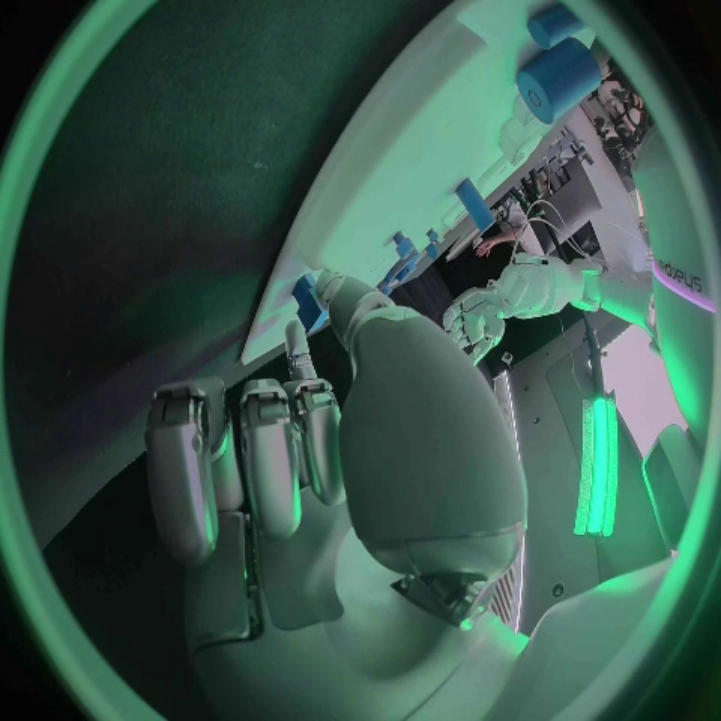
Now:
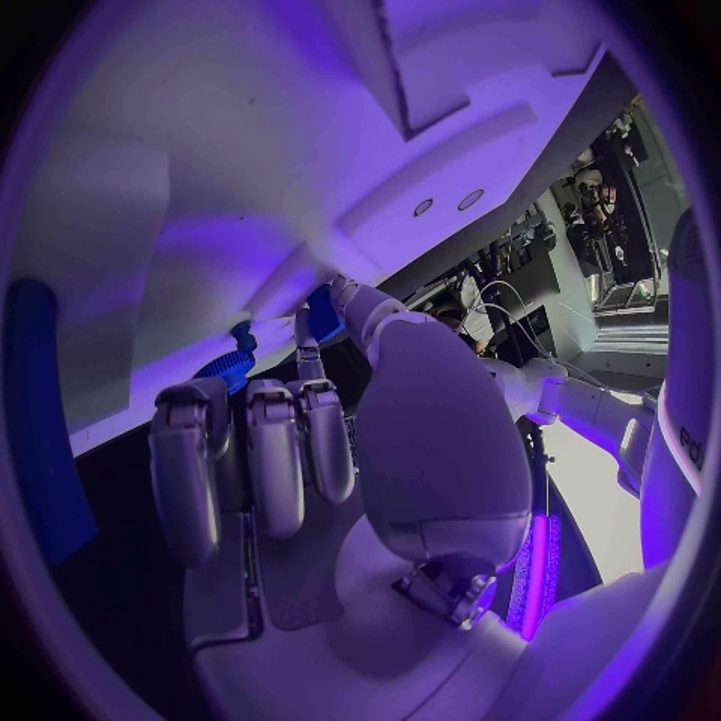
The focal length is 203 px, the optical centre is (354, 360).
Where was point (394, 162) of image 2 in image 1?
[494, 159]
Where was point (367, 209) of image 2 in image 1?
[485, 175]
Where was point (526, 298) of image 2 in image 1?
[569, 218]
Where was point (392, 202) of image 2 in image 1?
[493, 171]
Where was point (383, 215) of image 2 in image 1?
[489, 176]
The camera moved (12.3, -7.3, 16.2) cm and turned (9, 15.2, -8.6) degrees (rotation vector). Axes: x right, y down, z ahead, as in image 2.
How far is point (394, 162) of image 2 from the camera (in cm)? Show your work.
Same point in image 1: (494, 159)
Lens distortion: too large to triangulate
Estimated depth ≈ 6.6 cm
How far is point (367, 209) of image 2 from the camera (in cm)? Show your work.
Same point in image 1: (485, 175)
Lens distortion: too large to triangulate
Estimated depth ≈ 8.3 cm
